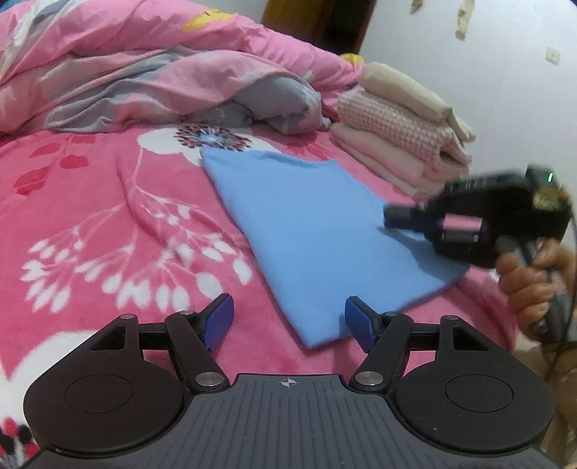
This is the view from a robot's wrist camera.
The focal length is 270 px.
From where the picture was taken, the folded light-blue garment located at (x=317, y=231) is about 9 inches away.
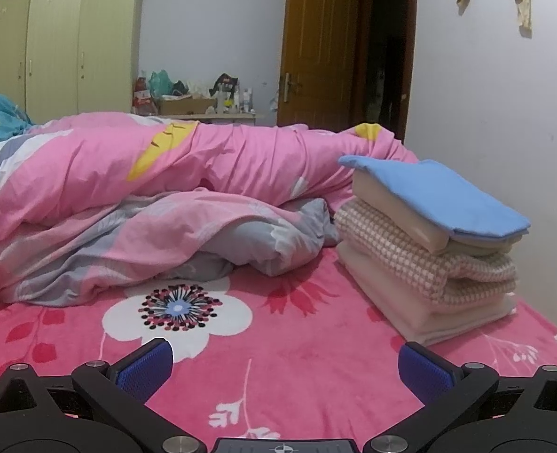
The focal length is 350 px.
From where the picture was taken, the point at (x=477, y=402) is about 3 inches away.
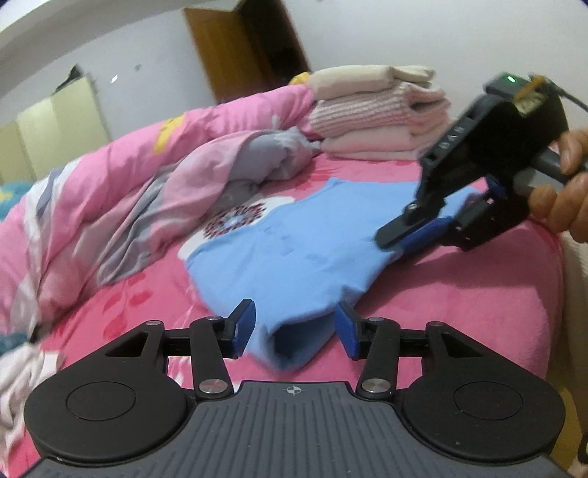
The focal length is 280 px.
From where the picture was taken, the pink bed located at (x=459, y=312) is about 6 inches away.
